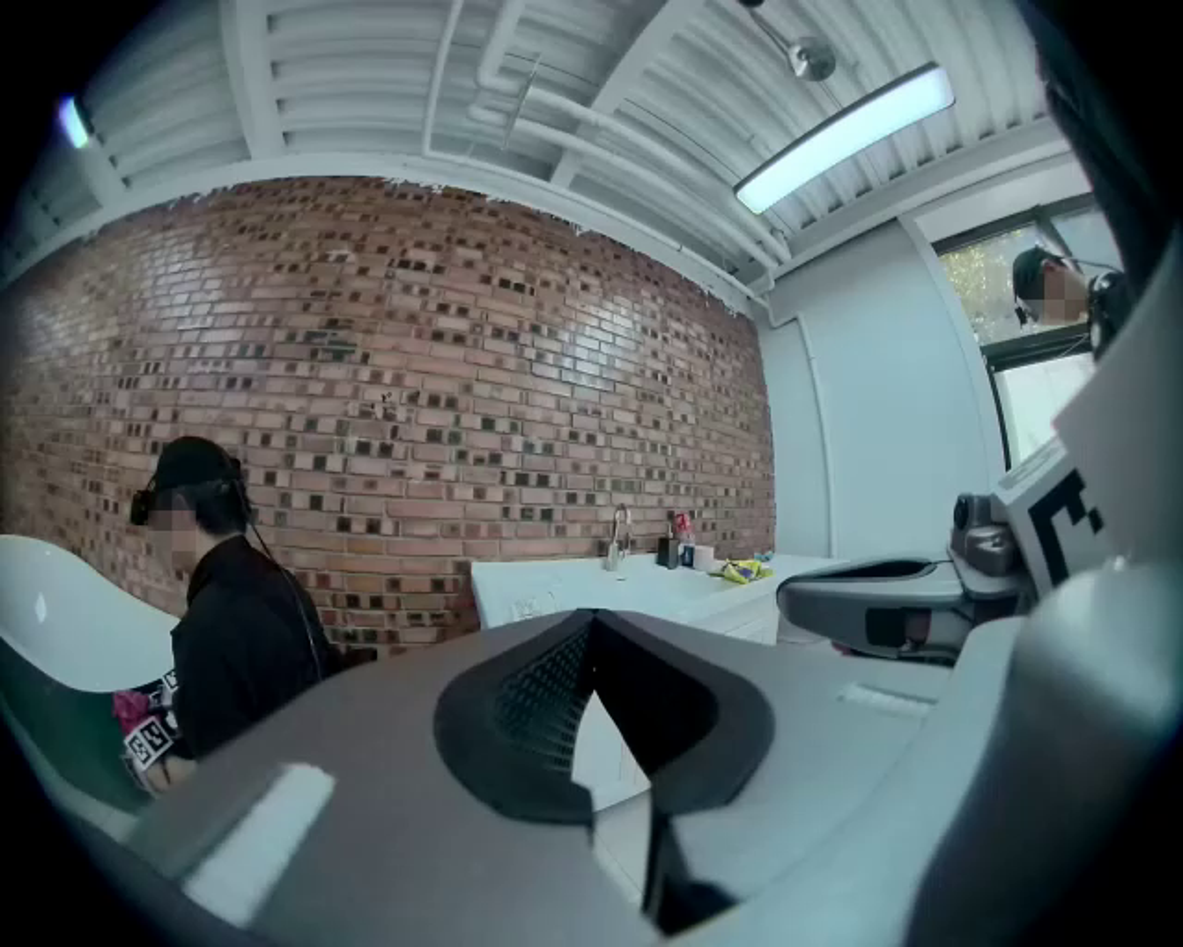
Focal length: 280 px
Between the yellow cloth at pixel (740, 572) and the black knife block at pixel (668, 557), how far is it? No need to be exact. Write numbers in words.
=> thirty centimetres
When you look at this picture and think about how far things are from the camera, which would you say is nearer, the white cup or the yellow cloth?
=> the yellow cloth
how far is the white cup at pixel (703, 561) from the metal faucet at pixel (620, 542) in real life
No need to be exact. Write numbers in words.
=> thirty-six centimetres
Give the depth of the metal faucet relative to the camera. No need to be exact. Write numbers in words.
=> one hundred nine centimetres
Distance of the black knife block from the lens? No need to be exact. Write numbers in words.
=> one hundred ten centimetres
